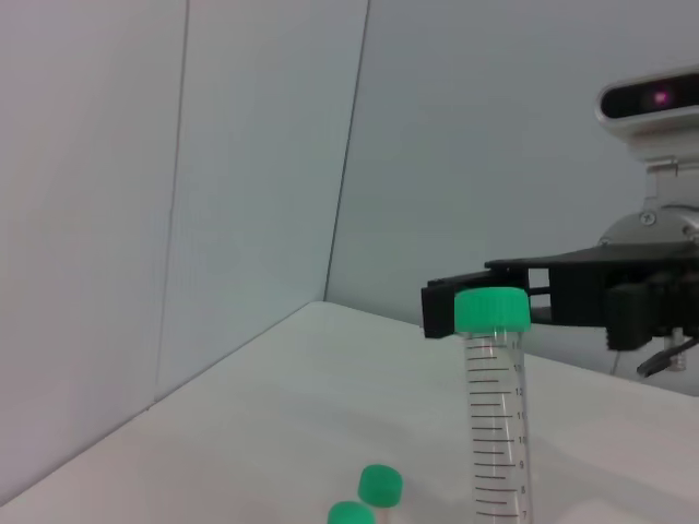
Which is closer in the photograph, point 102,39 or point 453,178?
point 102,39

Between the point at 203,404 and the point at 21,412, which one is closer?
the point at 21,412

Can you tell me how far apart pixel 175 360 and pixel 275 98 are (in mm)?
257

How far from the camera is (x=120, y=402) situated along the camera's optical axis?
51.3cm

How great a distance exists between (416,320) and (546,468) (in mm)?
322

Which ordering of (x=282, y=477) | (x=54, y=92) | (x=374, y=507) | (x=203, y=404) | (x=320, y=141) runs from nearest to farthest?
(x=374, y=507) → (x=54, y=92) → (x=282, y=477) → (x=203, y=404) → (x=320, y=141)

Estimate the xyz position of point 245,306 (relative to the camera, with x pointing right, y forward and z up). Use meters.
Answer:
(-0.098, 0.674, -0.042)

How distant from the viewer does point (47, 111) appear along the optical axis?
37.3 centimetres

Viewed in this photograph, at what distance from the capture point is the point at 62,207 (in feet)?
1.321

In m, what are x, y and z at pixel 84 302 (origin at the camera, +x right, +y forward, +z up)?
(-0.170, 0.444, -0.025)

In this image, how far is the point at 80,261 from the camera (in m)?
0.429

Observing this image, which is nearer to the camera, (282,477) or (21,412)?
(21,412)

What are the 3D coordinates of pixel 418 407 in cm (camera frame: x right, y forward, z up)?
(7.3, 63.5, -13.6)

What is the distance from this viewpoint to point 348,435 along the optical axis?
1.848 feet

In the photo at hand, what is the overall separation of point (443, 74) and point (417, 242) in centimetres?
20.5

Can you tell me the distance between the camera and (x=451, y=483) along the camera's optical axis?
0.520m

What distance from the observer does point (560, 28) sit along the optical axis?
73.1 centimetres

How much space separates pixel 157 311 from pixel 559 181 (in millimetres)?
479

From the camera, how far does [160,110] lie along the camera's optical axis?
18.35 inches

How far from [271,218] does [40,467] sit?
0.323m

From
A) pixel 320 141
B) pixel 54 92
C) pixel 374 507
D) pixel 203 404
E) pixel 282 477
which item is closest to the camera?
pixel 374 507

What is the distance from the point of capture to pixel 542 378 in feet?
2.497

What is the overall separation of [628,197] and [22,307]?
0.623m
